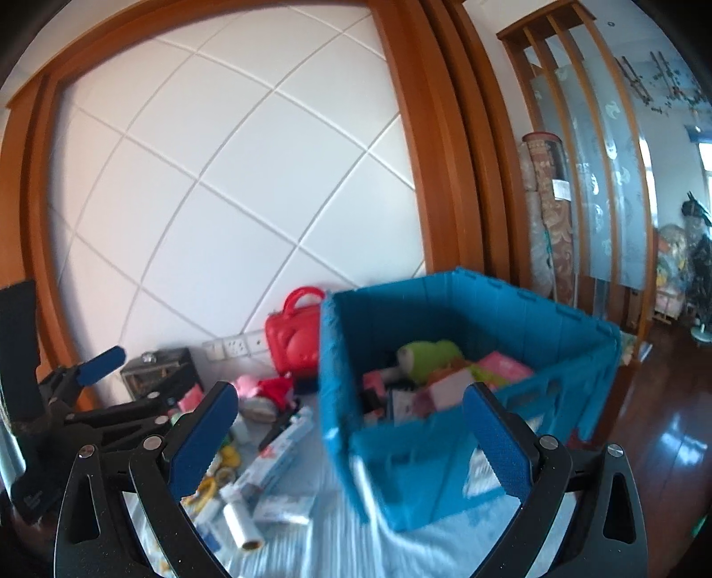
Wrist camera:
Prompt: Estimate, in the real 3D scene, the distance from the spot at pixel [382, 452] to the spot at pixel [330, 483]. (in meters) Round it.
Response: 0.34 m.

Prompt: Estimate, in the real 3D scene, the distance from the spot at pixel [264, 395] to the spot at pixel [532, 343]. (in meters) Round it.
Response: 0.66 m.

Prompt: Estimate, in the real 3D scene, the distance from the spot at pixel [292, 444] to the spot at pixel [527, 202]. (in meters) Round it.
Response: 1.23 m.

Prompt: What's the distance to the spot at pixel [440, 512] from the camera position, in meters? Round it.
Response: 0.31 m.

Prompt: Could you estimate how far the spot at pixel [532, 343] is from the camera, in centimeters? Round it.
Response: 44 cm.

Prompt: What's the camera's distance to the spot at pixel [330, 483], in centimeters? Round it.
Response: 46 cm.

